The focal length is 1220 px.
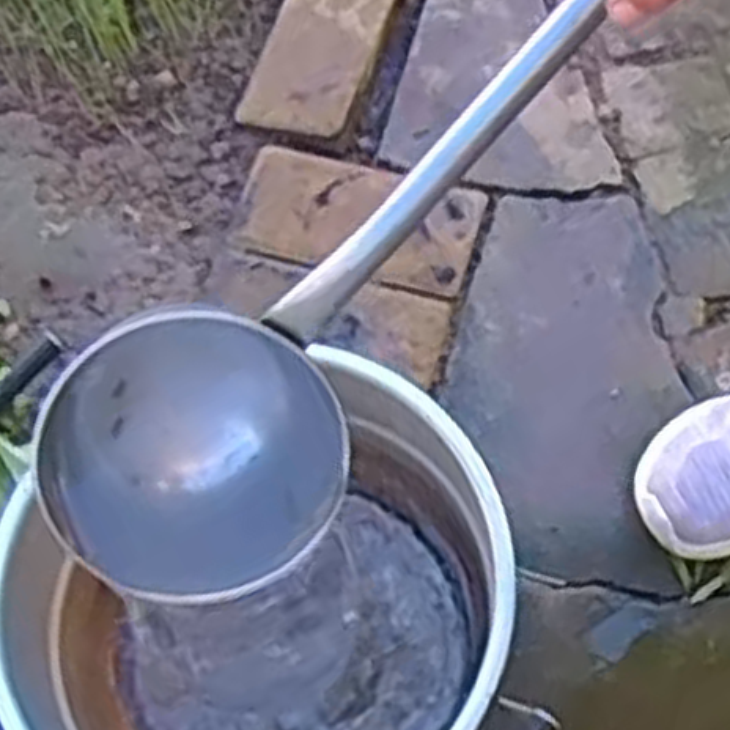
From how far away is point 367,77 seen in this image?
1.018 metres

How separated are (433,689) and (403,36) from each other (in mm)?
549

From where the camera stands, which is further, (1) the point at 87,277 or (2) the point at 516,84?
(1) the point at 87,277

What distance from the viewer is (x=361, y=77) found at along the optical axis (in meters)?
1.014

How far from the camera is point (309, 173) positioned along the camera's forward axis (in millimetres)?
989

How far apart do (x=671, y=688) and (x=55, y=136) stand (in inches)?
25.63

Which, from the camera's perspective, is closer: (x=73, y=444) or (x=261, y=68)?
(x=73, y=444)

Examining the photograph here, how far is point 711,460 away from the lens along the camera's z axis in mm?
828

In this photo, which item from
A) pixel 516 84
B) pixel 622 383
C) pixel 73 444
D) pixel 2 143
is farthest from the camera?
pixel 2 143

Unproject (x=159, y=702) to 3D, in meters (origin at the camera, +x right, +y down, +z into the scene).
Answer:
(-0.137, 0.226, 0.817)

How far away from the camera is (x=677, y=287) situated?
943 mm

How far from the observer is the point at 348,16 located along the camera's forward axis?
1.041 m

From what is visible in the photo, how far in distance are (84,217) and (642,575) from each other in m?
0.509

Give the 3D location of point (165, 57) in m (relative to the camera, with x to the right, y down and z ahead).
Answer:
(-0.171, -0.265, 1.070)

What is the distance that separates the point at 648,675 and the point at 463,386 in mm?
247

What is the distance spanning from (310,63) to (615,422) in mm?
392

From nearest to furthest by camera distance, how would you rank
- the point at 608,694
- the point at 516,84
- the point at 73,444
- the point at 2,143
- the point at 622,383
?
the point at 516,84, the point at 73,444, the point at 608,694, the point at 622,383, the point at 2,143

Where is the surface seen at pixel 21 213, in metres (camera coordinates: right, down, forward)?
(-0.267, -0.118, 0.965)

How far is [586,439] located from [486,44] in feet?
1.150

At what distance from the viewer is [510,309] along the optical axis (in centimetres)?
93.3

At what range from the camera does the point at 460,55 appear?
3.326 feet

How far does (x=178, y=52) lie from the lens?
1.073 metres
